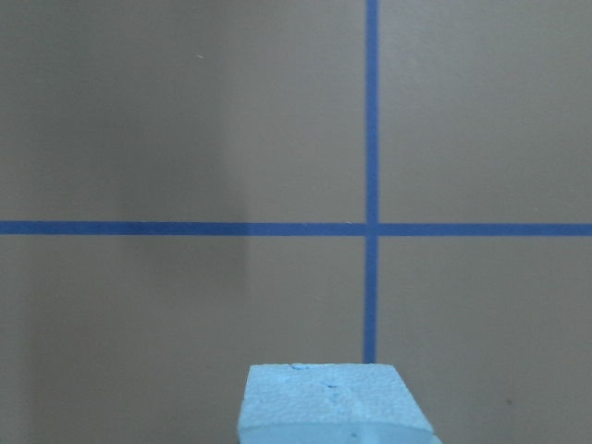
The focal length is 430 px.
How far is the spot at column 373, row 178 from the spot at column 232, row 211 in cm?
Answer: about 11.0cm
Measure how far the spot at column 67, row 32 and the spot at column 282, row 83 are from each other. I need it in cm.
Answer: about 16.2cm
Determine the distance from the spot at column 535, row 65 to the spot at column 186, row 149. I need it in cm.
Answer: about 27.9cm
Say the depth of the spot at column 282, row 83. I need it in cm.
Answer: about 32.4cm
